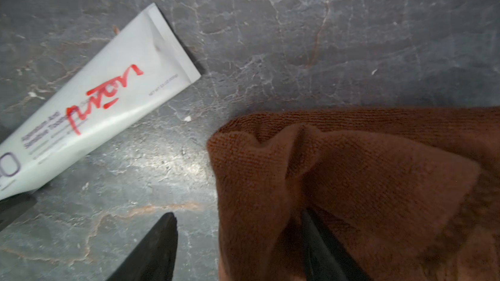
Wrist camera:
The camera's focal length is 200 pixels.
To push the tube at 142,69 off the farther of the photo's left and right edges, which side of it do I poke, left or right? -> left
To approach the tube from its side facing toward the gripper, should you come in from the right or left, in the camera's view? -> right
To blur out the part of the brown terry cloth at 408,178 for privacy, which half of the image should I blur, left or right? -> right
